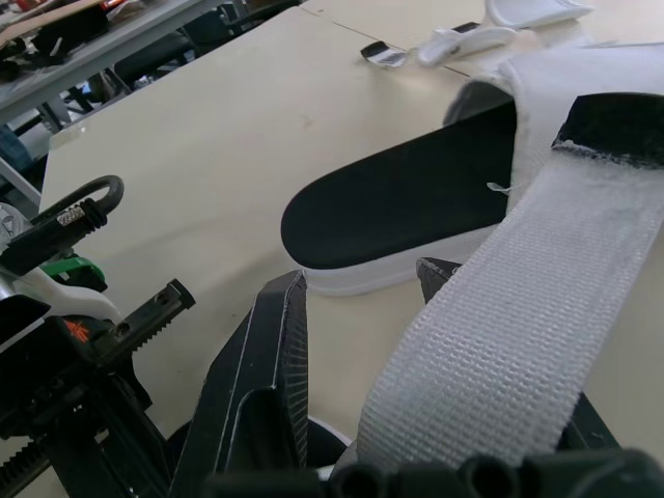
**Question:** Check whether the distance from the camera to pixel (x=221, y=357) exceeds 30 mm. Write 1 for yes and 0 for no.
**Answer:** 1

**Question:** Measure how far pixel (x=375, y=267) and pixel (x=238, y=359) are from each other. I need it in millimetres. Tell me briefly.
**Answer:** 125 mm

**Question:** What's the z-distance of pixel (x=375, y=267) from the camera in millimetres? Tell me briefly.
**Answer:** That's 187 mm.

